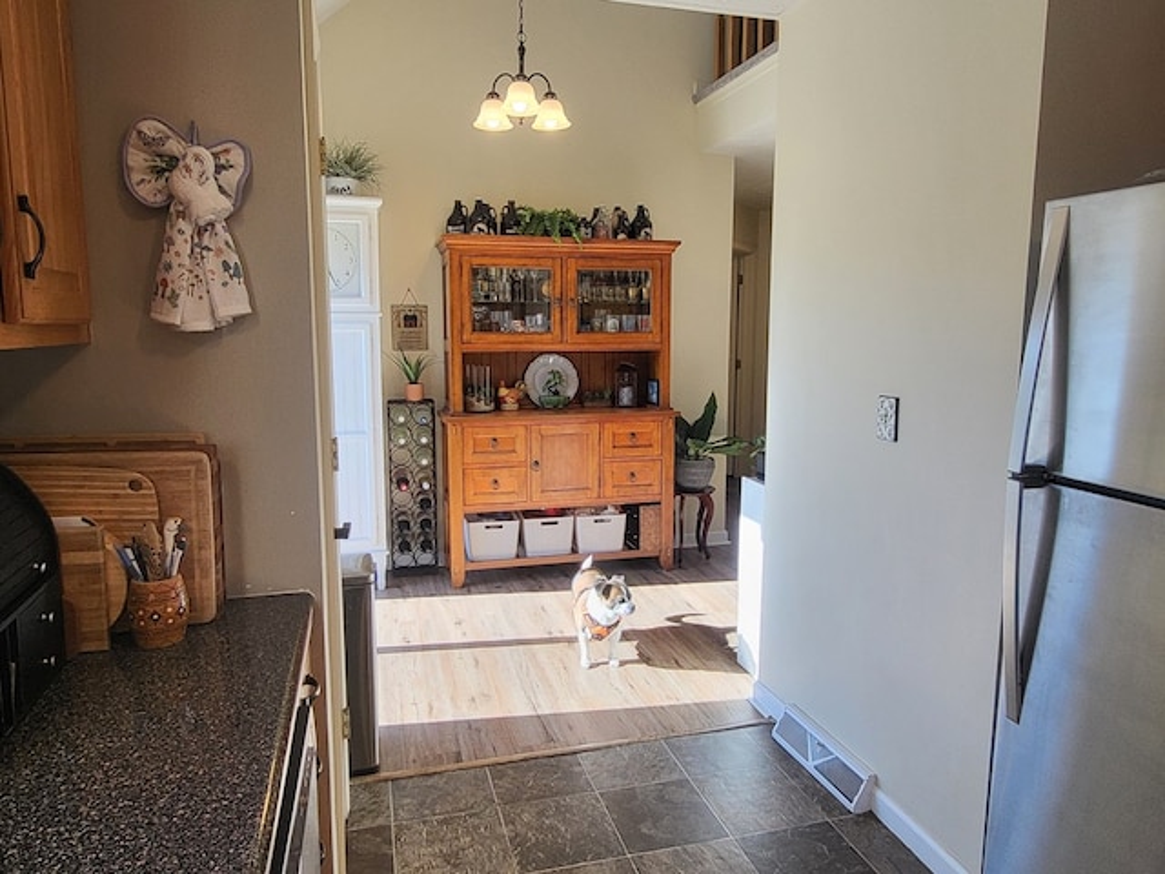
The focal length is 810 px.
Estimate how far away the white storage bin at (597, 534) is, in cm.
465.2
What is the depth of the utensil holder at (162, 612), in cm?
133.8
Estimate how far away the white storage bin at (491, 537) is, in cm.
450.4
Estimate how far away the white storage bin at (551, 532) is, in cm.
459.8
